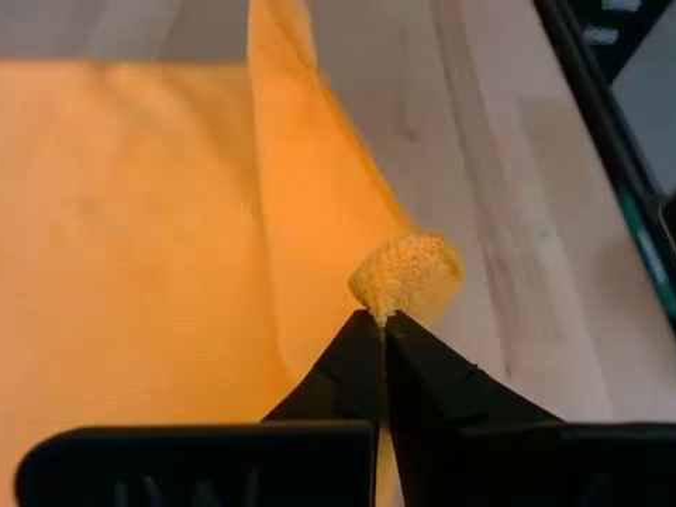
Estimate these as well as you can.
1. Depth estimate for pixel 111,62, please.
It's roughly 10.9 in from the lens.
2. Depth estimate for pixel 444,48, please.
It's roughly 13.2 in from the lens.
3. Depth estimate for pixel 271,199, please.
It's roughly 8.7 in from the lens.
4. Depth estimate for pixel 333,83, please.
It's roughly 11.6 in from the lens.
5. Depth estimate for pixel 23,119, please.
It's roughly 9.6 in from the lens.
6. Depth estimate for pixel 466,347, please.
It's roughly 8.0 in from the lens.
